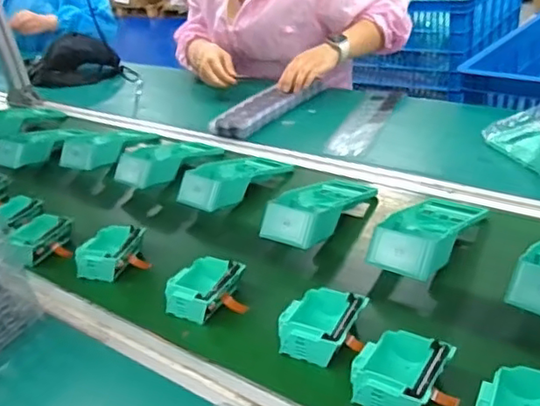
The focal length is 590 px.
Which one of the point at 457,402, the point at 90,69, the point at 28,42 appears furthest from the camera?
the point at 28,42

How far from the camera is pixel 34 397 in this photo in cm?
60.9

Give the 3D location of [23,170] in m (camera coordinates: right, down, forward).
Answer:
(-0.455, -0.059, 1.102)

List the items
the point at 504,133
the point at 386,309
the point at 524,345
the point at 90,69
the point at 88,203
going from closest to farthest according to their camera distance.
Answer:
the point at 524,345 < the point at 386,309 < the point at 504,133 < the point at 88,203 < the point at 90,69

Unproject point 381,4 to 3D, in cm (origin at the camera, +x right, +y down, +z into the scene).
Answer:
(24.0, -42.5, 126.8)

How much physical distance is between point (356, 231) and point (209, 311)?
0.242 metres

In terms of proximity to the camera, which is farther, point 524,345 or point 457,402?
point 524,345

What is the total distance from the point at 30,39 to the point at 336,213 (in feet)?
5.354

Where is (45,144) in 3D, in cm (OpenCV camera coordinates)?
(-43.3, -11.3, 115.6)

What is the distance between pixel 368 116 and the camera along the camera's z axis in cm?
113.6

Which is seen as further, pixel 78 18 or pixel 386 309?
pixel 78 18

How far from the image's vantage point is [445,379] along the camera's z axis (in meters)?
0.543

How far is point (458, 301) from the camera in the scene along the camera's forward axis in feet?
2.077

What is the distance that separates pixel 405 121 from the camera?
1.080m

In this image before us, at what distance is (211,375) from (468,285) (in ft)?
0.988

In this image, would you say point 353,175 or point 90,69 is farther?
point 90,69

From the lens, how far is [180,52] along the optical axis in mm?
1457

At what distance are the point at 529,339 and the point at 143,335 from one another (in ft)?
1.345

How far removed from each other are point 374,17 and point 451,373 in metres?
0.914

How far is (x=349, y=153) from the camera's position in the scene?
39.01 inches

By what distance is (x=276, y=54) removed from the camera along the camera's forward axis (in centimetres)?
136.3

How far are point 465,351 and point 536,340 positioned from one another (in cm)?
7.2

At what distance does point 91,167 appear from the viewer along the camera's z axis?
1.057 metres
